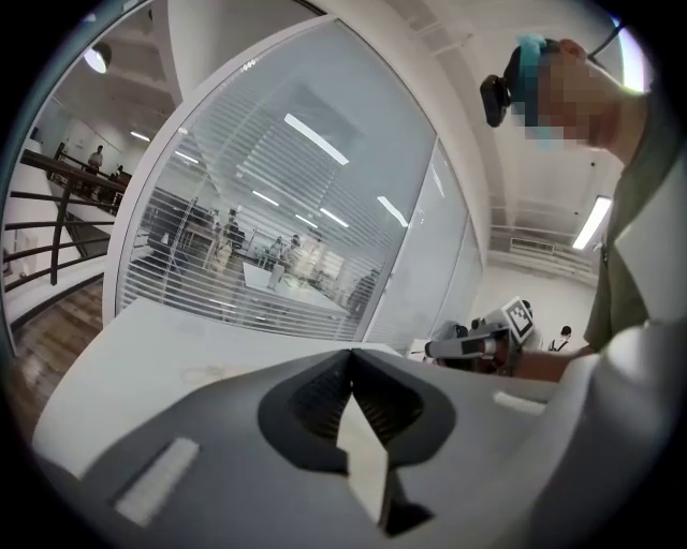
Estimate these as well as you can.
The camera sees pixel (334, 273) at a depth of 688 millimetres.
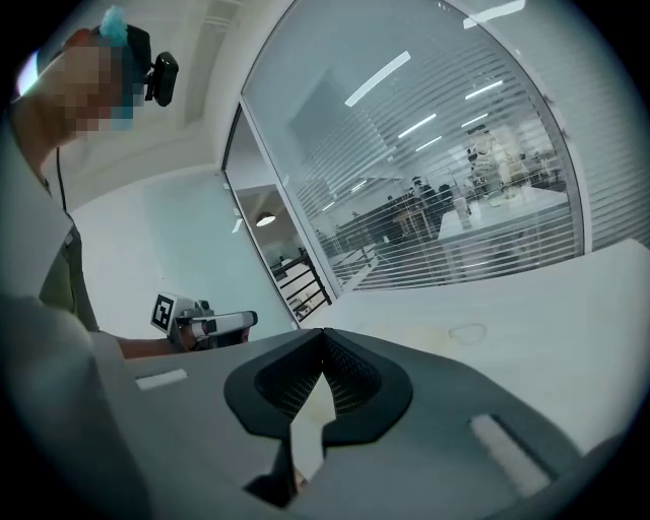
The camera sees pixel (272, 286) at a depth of 1605 millimetres.
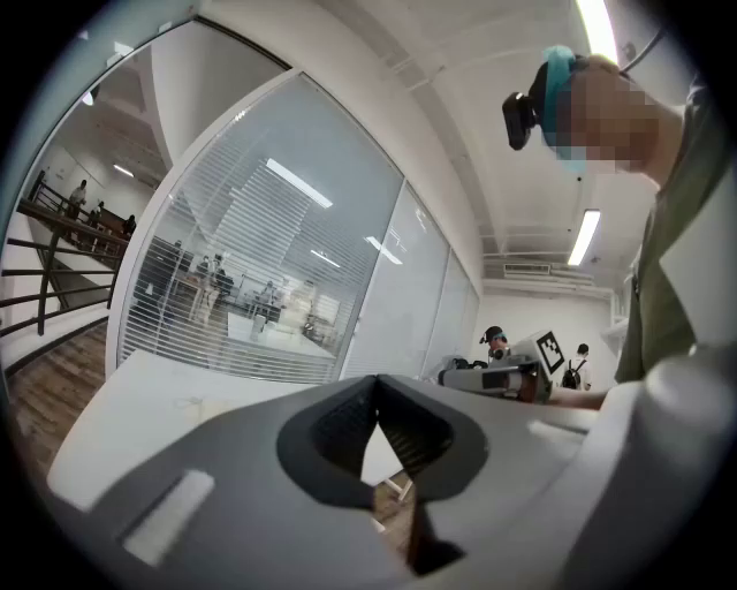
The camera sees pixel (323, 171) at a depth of 800 millimetres.
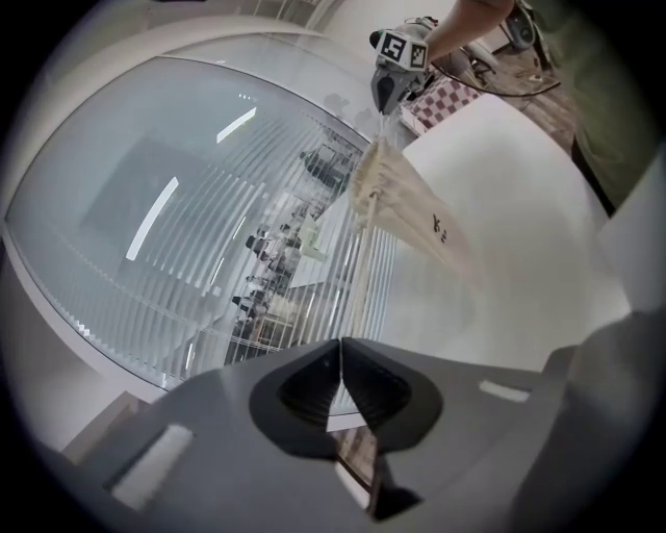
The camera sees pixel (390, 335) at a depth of 419 millimetres.
